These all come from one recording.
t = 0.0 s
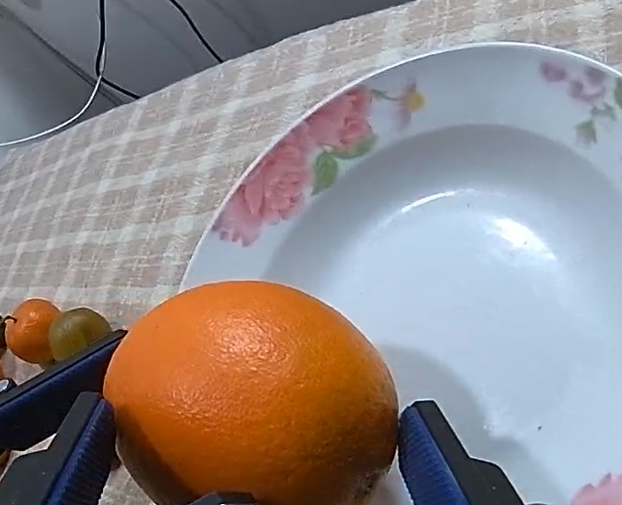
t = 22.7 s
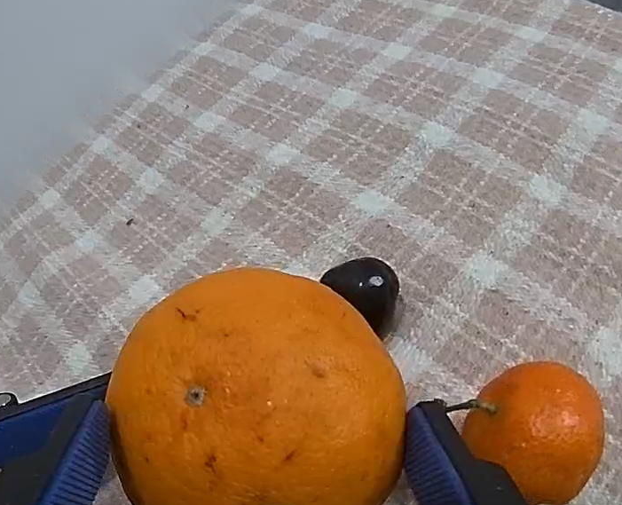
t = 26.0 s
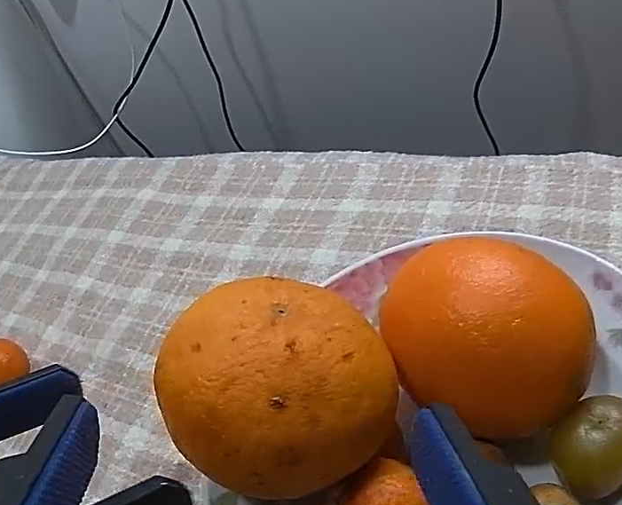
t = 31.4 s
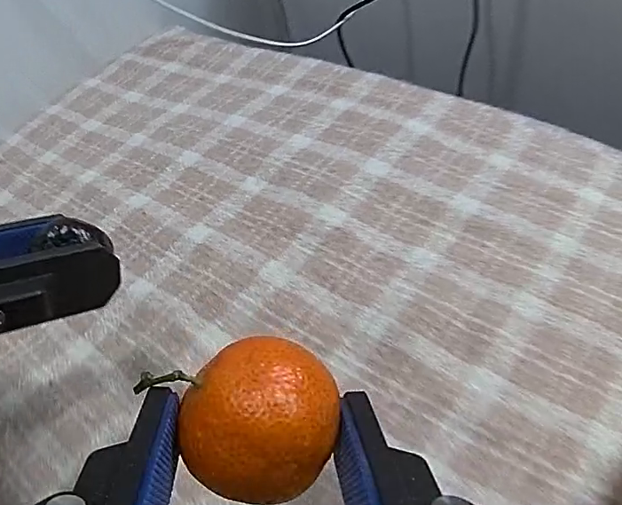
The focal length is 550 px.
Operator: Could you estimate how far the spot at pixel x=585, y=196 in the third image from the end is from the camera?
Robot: roughly 17.0 centimetres
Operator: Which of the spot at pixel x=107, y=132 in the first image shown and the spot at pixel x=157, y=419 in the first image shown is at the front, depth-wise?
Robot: the spot at pixel x=157, y=419 in the first image shown
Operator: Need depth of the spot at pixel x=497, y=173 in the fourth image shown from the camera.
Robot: roughly 25.5 centimetres
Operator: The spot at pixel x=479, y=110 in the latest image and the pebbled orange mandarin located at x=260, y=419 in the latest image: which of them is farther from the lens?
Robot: the spot at pixel x=479, y=110 in the latest image
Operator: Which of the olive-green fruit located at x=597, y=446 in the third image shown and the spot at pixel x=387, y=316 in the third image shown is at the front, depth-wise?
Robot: the olive-green fruit located at x=597, y=446 in the third image shown
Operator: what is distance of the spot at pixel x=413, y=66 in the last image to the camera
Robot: roughly 50.1 centimetres
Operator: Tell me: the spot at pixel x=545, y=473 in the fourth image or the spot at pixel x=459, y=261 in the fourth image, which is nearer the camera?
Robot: the spot at pixel x=545, y=473 in the fourth image
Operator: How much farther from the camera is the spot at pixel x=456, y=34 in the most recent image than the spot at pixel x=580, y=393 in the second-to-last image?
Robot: 29.1 centimetres
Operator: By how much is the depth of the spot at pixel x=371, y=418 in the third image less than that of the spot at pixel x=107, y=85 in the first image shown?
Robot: 48.4 centimetres
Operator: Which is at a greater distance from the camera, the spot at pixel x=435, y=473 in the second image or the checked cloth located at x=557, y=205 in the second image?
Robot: the checked cloth located at x=557, y=205 in the second image
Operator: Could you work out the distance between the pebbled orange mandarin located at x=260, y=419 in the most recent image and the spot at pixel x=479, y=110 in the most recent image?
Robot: roughly 24.3 centimetres
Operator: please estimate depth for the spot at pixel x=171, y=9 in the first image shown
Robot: roughly 49.9 centimetres
